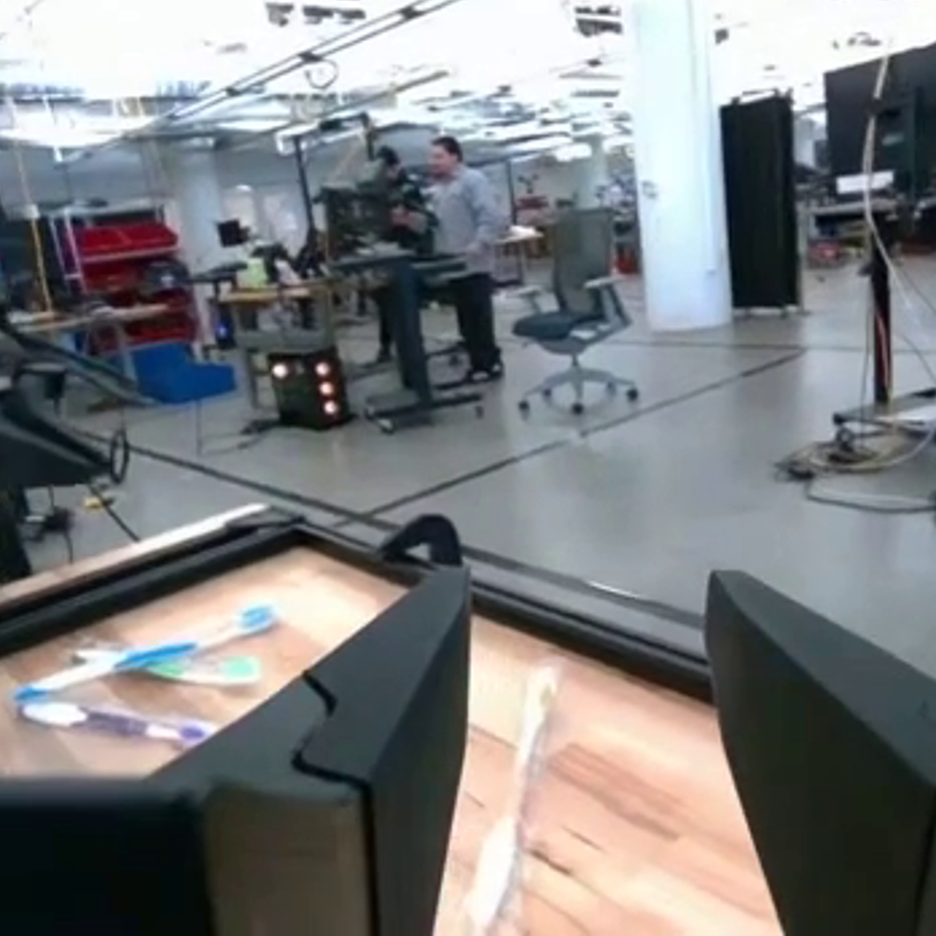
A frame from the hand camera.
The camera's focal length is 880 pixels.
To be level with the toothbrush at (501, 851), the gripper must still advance 21.4 cm.
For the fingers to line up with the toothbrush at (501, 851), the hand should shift 1.3 cm left.
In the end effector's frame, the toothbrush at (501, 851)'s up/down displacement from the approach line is 25.5 cm down.
